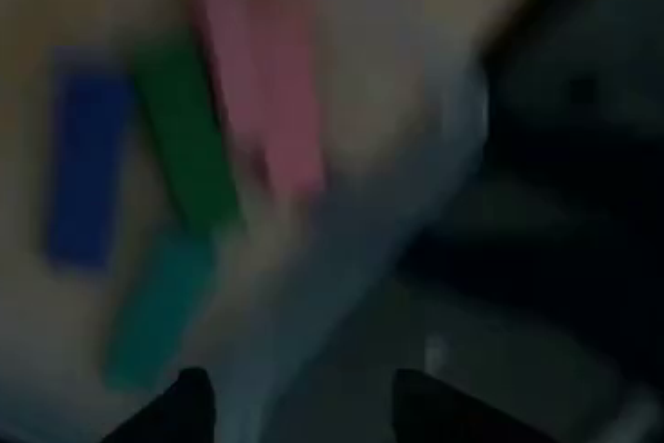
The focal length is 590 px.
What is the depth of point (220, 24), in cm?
19.9
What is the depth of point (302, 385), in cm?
31.2
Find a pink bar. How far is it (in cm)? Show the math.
Position in the image: (292, 147)
Endpoints: (264, 99), (317, 95)
Span in pixels = √((317 - 264)² + (99 - 95)²) = 53 px
Real span ≈ 2.0 cm
Depth = focal length · real span / span in pixels = 590 · 2.0 / 53 = 22.3 cm
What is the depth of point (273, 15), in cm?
20.9
